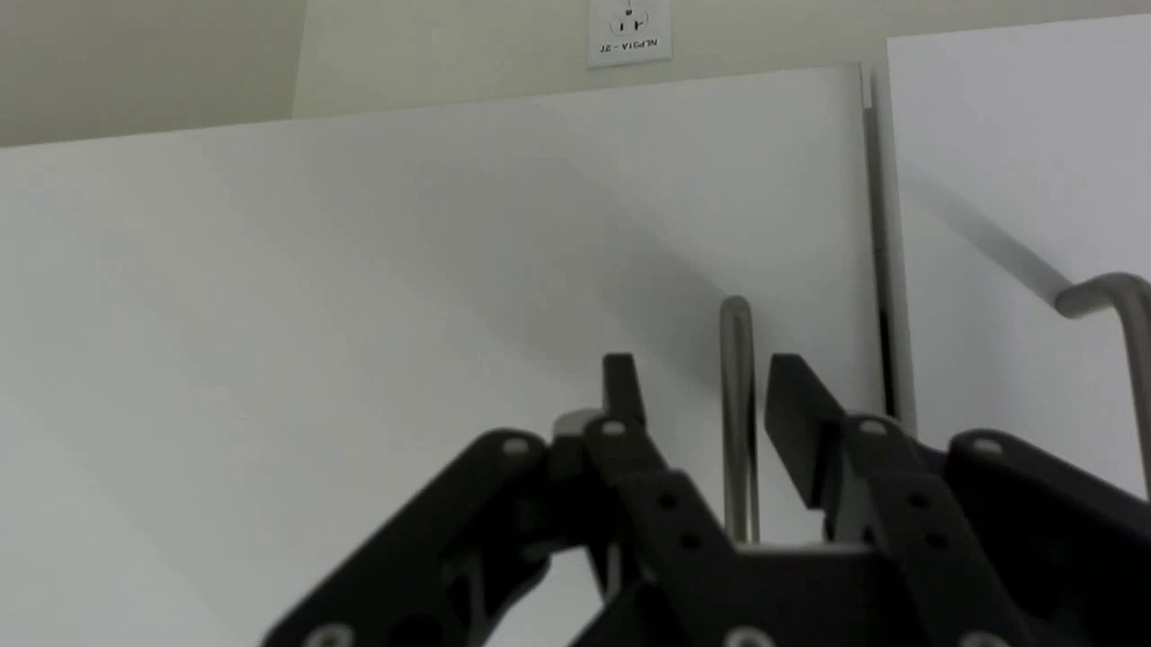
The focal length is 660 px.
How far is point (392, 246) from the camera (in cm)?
21.3
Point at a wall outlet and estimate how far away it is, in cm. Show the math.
Location: (617, 30)
Opposite edges: (589, 34), (671, 34)
Size in pixels = 671 - 589 = 82 px
Real size ≈ 7.3 cm
Depth = focal length × real size / size in pixels = 660 × 7.3 / 82 = 58.8 cm
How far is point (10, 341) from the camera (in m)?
0.242
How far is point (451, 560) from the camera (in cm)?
9.2
